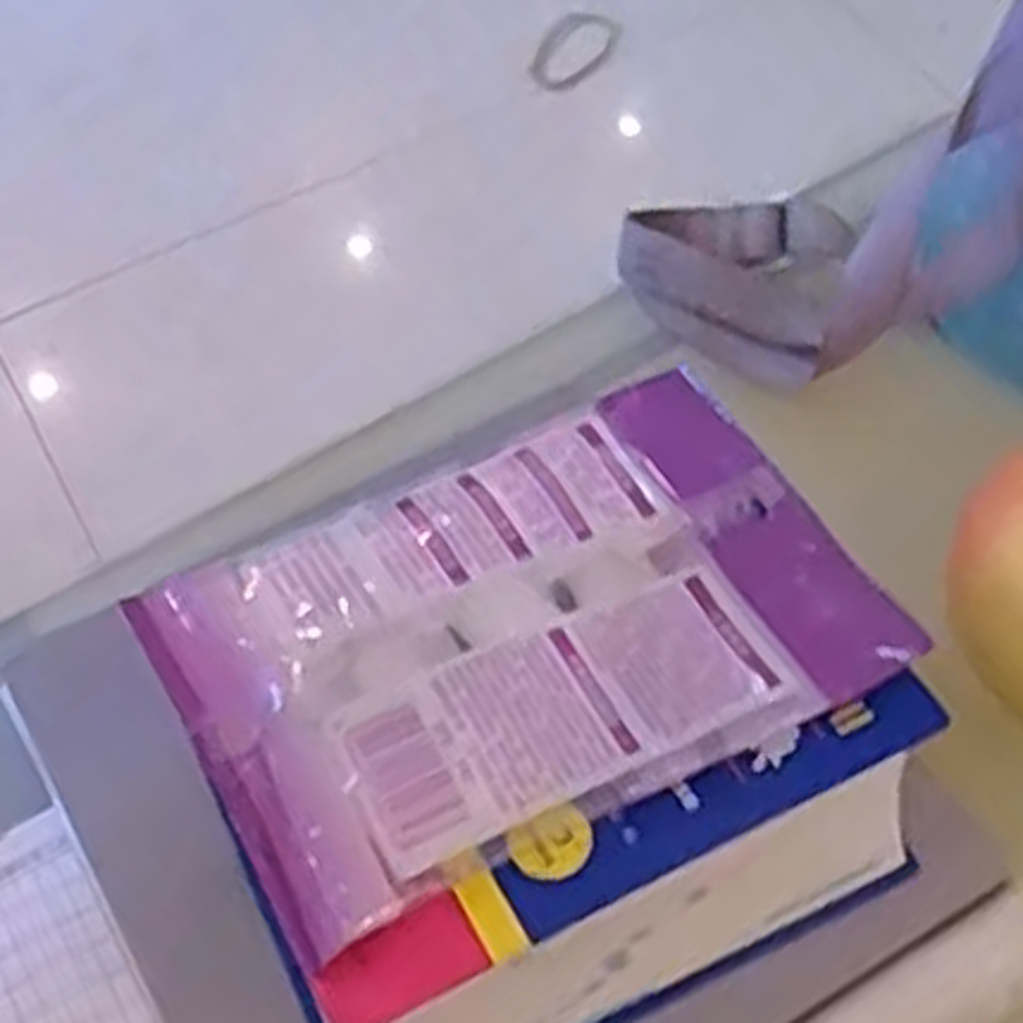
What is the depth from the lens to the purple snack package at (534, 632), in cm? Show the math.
Opposite edges: (214, 767), (789, 482)
Physical size parallel to the image plane ~ 14.6 cm
Size in the image = sqrt((789 - 214)**2 + (767 - 482)**2) = 642 px
Focal length ~ 1490 px
Distance = focal length * physical size / size in the image = 1490 * 14.6 / 642 = 33.9 cm
